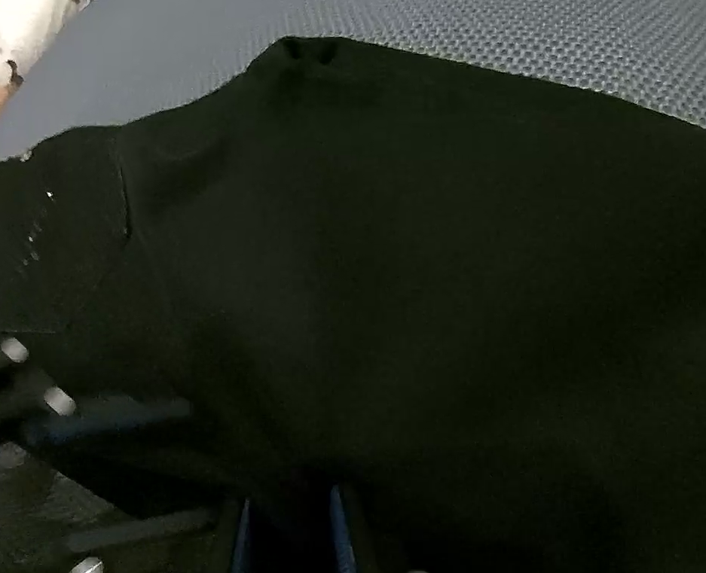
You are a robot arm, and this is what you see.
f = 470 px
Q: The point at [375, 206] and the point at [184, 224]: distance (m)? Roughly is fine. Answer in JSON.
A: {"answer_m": 0.09}
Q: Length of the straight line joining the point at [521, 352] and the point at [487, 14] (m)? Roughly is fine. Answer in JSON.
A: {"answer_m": 0.18}
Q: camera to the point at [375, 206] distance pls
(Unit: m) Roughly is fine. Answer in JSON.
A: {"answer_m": 0.17}
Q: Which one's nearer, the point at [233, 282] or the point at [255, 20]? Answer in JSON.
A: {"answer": "point at [233, 282]"}
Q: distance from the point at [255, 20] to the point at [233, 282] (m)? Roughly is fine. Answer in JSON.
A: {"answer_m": 0.21}
